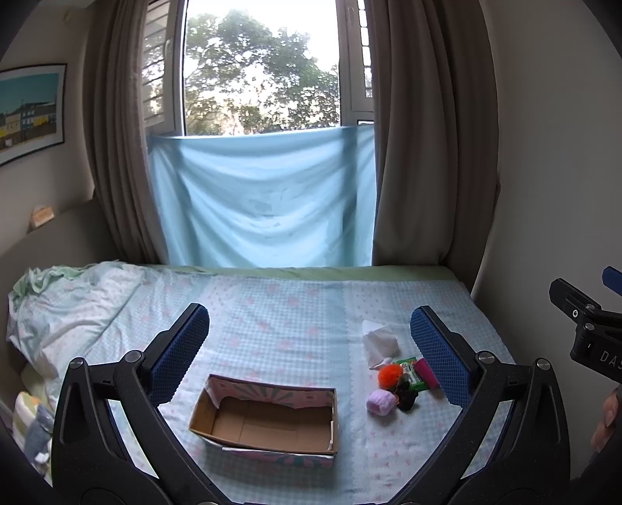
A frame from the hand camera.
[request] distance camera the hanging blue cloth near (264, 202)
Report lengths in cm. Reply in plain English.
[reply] In camera coordinates, the hanging blue cloth near (264, 202) has a depth of 122cm.
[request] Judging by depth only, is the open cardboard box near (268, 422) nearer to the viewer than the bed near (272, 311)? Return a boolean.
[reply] True
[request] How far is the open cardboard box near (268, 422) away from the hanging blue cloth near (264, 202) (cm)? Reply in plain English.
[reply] Straight-line distance, the open cardboard box near (268, 422) to the hanging blue cloth near (264, 202): 100cm.
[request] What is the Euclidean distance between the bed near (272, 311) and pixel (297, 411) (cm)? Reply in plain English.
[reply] As the crow flies, the bed near (272, 311) to pixel (297, 411) is 41cm.
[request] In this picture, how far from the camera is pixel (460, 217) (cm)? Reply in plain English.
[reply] The camera sees pixel (460, 217) at a depth of 95cm.
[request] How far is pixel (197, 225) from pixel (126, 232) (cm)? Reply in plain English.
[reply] A string stretched from pixel (197, 225) to pixel (126, 232) would measure 46cm.
